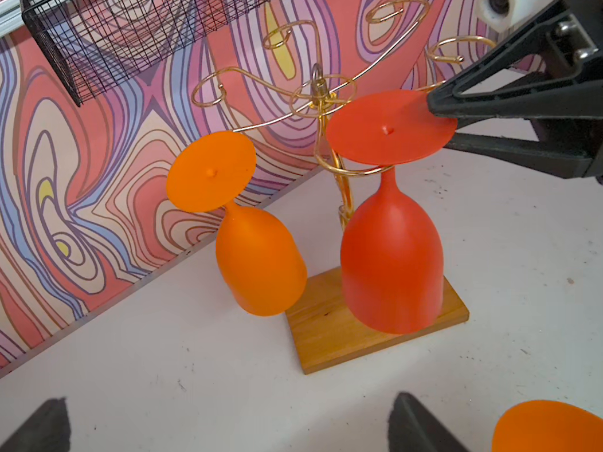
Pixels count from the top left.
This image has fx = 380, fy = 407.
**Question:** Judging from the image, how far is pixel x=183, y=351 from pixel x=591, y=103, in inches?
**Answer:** around 21.1 inches

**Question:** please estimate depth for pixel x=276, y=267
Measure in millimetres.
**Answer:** around 365 millimetres

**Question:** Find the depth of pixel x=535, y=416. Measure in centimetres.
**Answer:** around 32.3 centimetres

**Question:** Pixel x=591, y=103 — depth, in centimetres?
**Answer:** around 21.9 centimetres

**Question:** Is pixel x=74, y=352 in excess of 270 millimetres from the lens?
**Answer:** yes

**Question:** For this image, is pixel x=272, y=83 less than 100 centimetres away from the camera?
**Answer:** yes

